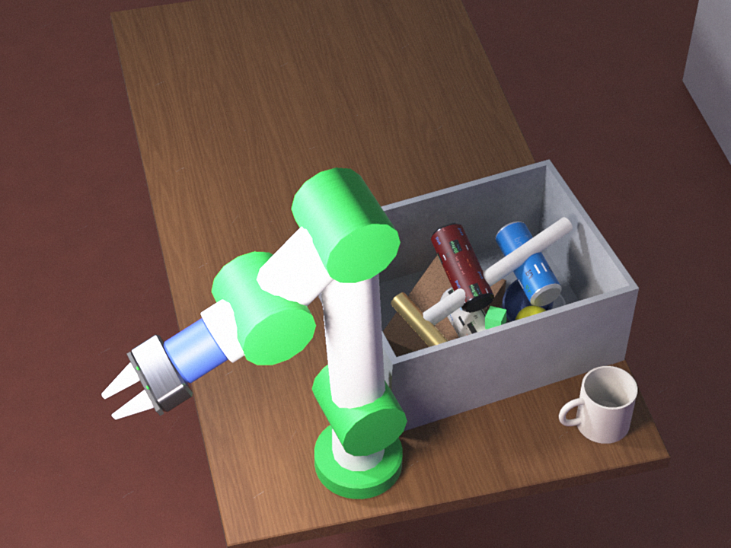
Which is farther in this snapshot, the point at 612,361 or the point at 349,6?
the point at 349,6

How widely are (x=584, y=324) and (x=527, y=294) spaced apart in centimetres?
10.2

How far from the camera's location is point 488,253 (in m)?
2.68

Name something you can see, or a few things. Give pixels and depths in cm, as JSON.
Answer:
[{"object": "can", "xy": [462, 266], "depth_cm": 243.0}, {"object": "mug", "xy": [603, 405], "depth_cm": 246.4}]

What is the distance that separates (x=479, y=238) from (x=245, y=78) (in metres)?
0.61

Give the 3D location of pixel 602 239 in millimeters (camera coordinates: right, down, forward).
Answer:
(365, -53, 2472)

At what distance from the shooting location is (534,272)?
96.53 inches

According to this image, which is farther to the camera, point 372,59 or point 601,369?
point 372,59

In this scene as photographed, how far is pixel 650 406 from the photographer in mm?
3386

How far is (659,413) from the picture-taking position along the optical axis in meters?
3.37

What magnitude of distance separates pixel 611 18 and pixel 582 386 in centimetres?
208.0

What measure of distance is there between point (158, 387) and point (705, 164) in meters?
2.20

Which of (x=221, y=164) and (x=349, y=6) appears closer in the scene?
(x=221, y=164)

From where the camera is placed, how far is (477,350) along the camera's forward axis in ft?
7.73

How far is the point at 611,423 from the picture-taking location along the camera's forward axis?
2.38 m

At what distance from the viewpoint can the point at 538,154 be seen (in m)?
3.90

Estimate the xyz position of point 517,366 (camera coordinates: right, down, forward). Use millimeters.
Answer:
(230, 140, 2427)

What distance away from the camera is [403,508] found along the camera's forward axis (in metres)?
2.34
